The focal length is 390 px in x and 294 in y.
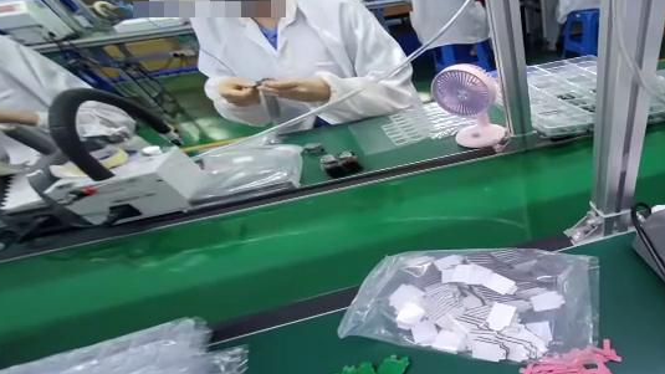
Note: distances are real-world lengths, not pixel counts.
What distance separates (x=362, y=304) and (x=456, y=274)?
0.362 feet

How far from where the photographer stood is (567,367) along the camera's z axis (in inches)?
12.19

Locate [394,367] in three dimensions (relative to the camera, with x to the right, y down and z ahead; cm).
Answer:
(5.2, 25.2, 40.8)

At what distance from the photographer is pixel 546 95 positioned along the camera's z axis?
87.4 cm

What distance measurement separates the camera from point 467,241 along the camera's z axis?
0.897 m

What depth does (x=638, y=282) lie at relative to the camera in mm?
365

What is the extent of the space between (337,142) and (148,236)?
453mm

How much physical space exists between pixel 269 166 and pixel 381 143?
232 millimetres

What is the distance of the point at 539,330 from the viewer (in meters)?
0.355

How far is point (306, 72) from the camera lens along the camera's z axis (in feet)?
3.742

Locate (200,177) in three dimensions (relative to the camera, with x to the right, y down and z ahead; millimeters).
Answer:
(-226, -17, 962)

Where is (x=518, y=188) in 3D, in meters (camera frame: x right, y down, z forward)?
(0.387, -0.007, 0.834)

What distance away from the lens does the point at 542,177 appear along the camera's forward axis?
803 mm

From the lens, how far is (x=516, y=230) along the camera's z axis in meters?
0.924

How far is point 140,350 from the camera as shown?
1.656 feet
